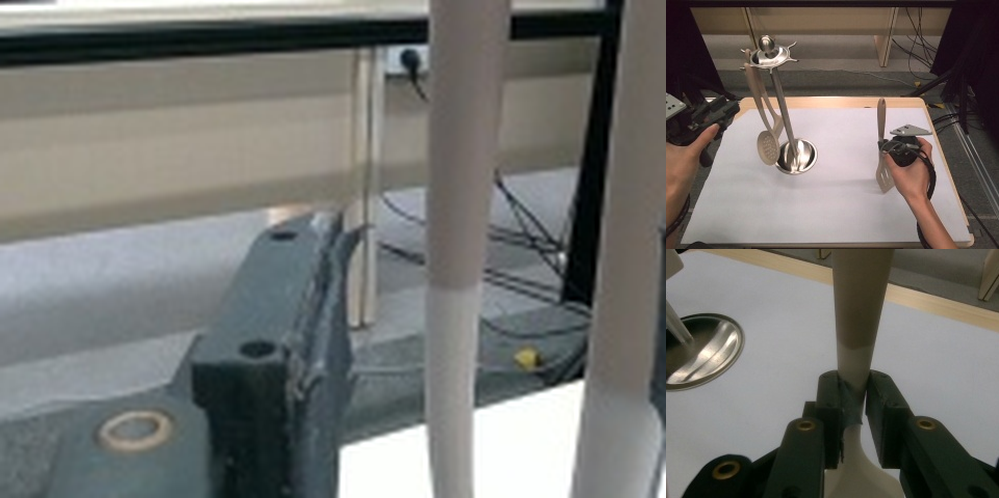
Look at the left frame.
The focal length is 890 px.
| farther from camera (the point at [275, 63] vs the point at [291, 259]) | The point at [275, 63]. |
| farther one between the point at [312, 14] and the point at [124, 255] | The point at [124, 255]. |
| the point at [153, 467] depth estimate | 7 centimeters. |
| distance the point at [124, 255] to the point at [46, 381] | 58 centimeters. |
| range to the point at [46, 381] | 183 centimeters. |
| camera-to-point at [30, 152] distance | 157 centimeters. |
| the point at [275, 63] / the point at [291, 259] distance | 162 centimeters. |
